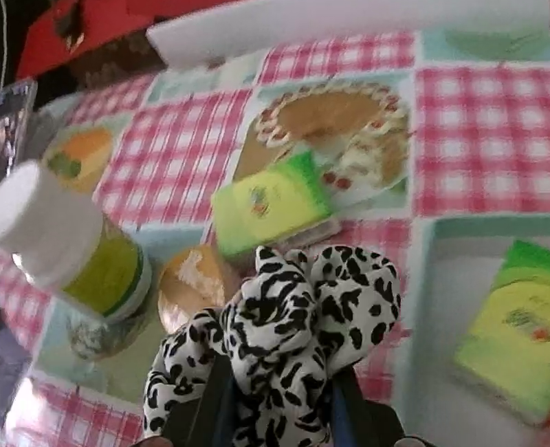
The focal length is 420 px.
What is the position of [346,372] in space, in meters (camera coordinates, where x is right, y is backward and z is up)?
(0.019, -0.104, -0.038)

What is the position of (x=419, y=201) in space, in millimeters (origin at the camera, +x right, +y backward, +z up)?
(77, -217, 13)

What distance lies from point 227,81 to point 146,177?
0.346 ft

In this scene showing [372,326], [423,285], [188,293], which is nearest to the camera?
[372,326]

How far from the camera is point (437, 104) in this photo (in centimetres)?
24.8

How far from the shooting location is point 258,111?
0.30 metres

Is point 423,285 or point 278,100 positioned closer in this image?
point 423,285

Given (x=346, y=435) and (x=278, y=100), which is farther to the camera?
(x=278, y=100)

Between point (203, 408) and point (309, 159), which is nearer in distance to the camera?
point (203, 408)

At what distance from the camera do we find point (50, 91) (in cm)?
63.2

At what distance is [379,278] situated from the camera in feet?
0.37

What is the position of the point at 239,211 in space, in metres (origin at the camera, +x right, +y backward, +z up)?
(-0.019, -0.228, 0.007)

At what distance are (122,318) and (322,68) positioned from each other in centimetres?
22.7

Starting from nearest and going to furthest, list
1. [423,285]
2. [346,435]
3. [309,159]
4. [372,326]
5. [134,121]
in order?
1. [346,435]
2. [372,326]
3. [423,285]
4. [309,159]
5. [134,121]

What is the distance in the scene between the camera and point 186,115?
33.3 centimetres

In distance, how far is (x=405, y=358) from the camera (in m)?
0.17

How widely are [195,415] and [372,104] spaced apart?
0.24 m

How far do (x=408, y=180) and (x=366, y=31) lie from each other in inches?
7.76

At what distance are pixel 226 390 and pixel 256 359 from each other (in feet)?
0.04

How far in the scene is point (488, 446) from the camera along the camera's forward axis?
0.14m

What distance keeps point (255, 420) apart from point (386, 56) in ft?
0.90

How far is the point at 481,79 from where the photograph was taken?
24.6cm

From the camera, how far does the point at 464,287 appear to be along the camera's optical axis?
177 mm
